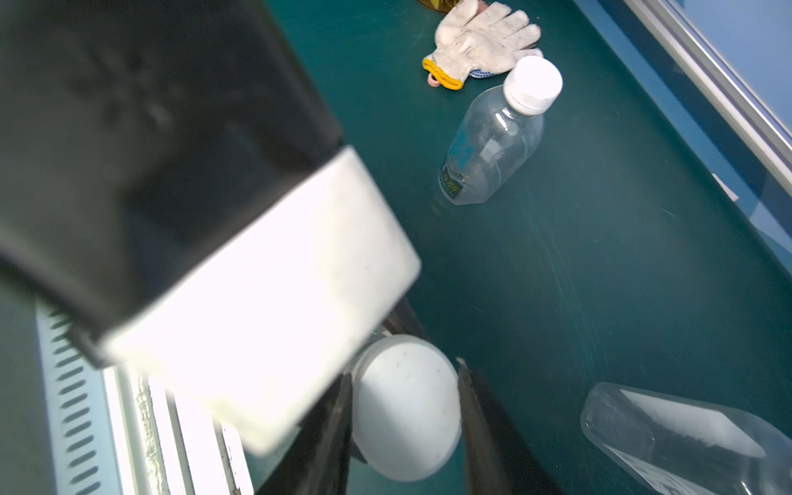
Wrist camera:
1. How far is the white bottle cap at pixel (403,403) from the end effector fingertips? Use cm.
0.4 cm
